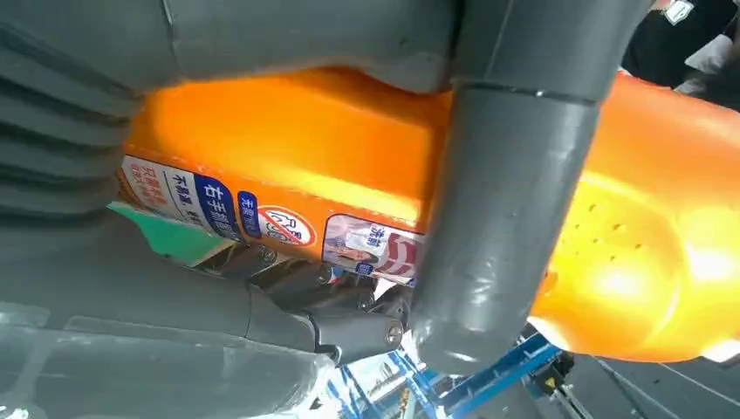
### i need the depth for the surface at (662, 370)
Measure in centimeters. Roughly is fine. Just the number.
289

